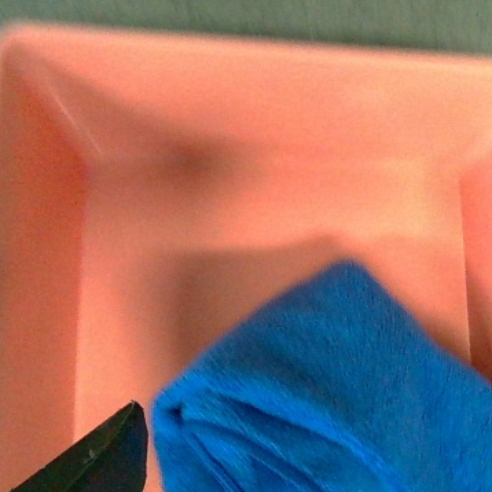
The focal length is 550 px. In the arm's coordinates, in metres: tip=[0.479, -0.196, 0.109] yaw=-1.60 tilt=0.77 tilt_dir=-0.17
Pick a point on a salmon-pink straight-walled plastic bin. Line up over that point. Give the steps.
Salmon-pink straight-walled plastic bin: pixel (172, 176)
Where the gripper would land: (292, 426)
Gap right in the picture ≈ -0.066 m
Gap up in the picture ≈ 0.139 m
Picture right, in the arm's axes = (cos(yaw), sin(yaw)) = (cos(-1.60), sin(-1.60)) = (-0.029, -1.000)
Picture up, in the arm's axes = (-sin(yaw), cos(yaw)) = (1.000, -0.029)
Move = gap right * picture right + gap up * picture up = -0.066 * (-0.029, -1.000) + 0.139 * (1.000, -0.029) = (0.141, 0.062) m
Target = tip + move = (0.479, -0.196) + (0.141, 0.062) = (0.620, -0.134) m
Distance to move = sqrt(0.141^2 + 0.062^2) = 0.154 m
Already lined up (within 0.02 m)? 0.154 >= 0.02, so no
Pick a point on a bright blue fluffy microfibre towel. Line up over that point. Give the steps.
Bright blue fluffy microfibre towel: pixel (325, 433)
Where the gripper would land: (292, 426)
Gap right in the picture ≈ 0.014 m
Gap up in the picture ≈ -0.003 m
Picture right, in the arm's axes = (cos(yaw), sin(yaw)) = (cos(-1.60), sin(-1.60)) = (-0.029, -1.000)
Picture up, in the arm's axes = (-sin(yaw), cos(yaw)) = (1.000, -0.029)
Move = gap right * picture right + gap up * picture up = 0.014 * (-0.029, -1.000) + (-0.003) * (1.000, -0.029) = (-0.003, -0.014) m
Target = tip + move = (0.479, -0.196) + (-0.003, -0.014) = (0.476, -0.210) m
Distance to move = sqrt((-0.003)^2 + (-0.014)^2) = 0.014 m
Already lined up (within 0.02 m)? 0.014 < 0.02, so yes
